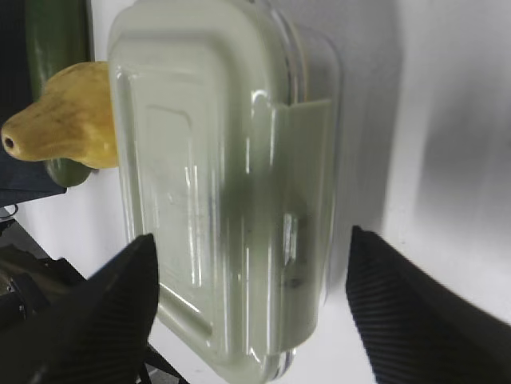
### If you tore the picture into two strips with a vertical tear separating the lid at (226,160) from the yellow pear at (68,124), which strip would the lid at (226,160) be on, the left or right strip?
Right.

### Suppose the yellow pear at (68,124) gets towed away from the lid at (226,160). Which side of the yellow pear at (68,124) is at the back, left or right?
Right.

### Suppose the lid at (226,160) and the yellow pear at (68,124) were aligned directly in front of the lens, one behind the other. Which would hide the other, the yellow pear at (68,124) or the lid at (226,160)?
The lid.

